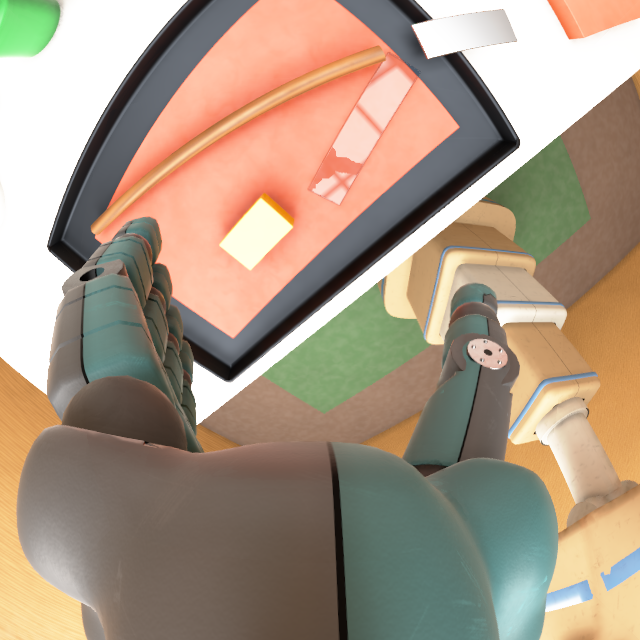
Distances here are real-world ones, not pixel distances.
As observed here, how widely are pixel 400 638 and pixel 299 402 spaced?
6.202 feet

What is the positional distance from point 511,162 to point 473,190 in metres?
0.084

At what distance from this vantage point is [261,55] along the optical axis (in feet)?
0.920

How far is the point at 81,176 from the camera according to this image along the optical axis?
1.115 feet

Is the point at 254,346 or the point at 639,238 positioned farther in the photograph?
the point at 639,238

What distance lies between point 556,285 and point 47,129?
2077mm

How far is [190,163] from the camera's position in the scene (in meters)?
0.360

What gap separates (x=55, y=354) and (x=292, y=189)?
1.269ft

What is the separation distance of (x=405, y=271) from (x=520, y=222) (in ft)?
2.183

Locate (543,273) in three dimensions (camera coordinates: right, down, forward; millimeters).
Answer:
(1182, -246, 1330)

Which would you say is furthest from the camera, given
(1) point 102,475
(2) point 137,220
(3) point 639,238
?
(3) point 639,238

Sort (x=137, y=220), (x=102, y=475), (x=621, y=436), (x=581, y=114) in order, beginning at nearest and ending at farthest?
(x=102, y=475) → (x=137, y=220) → (x=581, y=114) → (x=621, y=436)

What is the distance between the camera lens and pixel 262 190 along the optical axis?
390mm

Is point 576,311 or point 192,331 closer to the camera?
point 192,331

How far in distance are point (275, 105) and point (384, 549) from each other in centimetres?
39.3

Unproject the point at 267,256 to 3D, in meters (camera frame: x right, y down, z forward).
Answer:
(-0.078, -0.094, 0.449)

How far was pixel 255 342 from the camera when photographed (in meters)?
0.556

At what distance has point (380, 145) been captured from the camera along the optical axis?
1.168 ft

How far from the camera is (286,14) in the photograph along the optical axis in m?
0.247

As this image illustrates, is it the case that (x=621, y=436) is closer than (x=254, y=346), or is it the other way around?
(x=254, y=346)

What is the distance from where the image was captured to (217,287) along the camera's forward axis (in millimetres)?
477

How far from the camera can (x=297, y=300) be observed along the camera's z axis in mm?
505

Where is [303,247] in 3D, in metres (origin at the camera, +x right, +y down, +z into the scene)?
(-0.024, -0.106, 0.442)
